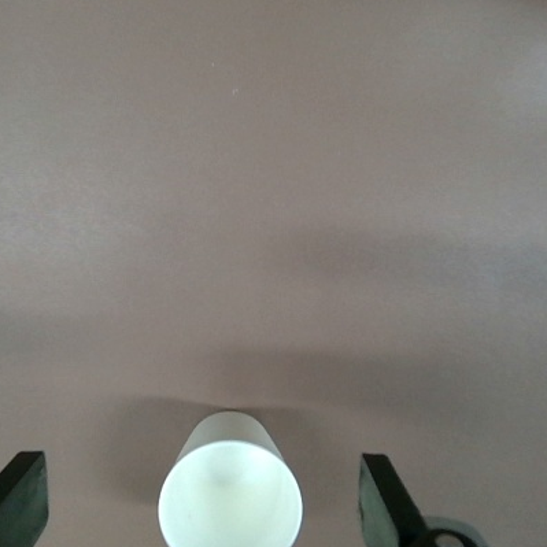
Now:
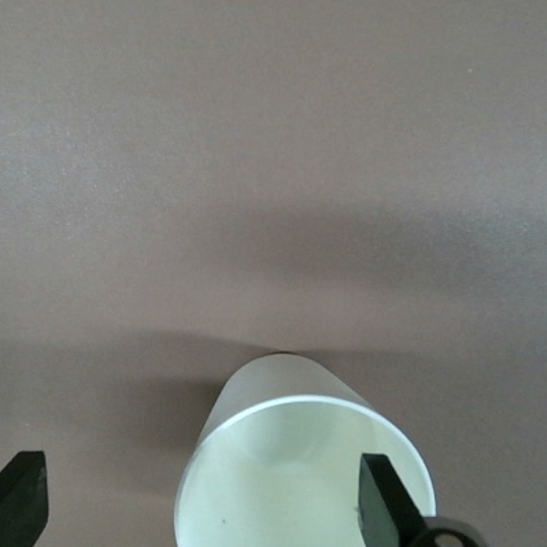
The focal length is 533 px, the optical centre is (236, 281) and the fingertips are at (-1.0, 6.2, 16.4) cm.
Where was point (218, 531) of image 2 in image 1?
[186, 522]
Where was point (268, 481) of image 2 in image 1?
[220, 496]
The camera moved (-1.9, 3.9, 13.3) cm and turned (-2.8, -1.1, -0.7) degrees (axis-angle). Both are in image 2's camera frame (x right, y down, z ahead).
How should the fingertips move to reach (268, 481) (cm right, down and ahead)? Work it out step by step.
Match in image 1: (220, 496)
Lens distortion: small
Corrected for the turn = (220, 496) rotated by (2.8, 1.1, 0.7) degrees = (228, 466)
Disparity in x = 228 - 268 = -40 px
Pixels from centre = 228 - 236 = -8 px
Depth = (focal length * move right - pixels from centre * move ahead) / disparity = (533 * (-1.9) - (-8) * 13.3) / (-40) = (-1012.7 - (-106.4)) / (-40) = -906.3 / (-40) = 22.7 cm
Right of the camera = (x - centre x) * depth / focal length = (268 - 236) * 22.7 / 533 = 1.4 cm
Down from the camera = (y - centre y) * depth / focal length = (481 - 281) * 22.7 / 533 = 8.5 cm
Offset = (right, down, depth) - fingertips = (1.4, 8.5, 22.7) - (-1.0, 6.2, 16.4) = (2.4, 2.3, 6.3) cm
Would closing now pinch that exact spot? no
